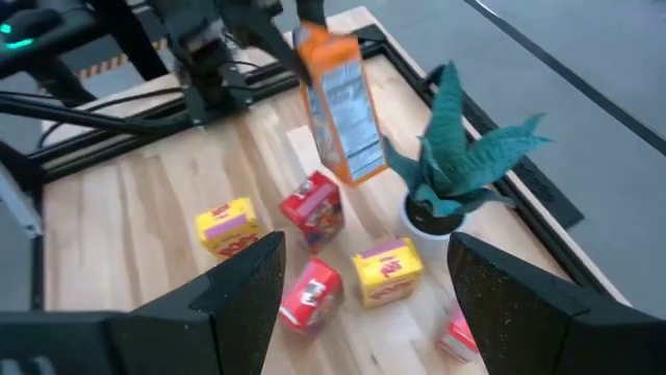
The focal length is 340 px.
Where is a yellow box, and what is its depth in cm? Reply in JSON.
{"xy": [389, 266], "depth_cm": 37.5}
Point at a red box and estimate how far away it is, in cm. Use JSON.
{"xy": [310, 207], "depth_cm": 42.2}
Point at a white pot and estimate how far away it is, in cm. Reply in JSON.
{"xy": [431, 244], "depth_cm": 45.5}
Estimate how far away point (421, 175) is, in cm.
42.5
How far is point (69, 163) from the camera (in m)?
0.627
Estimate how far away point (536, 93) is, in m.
1.778
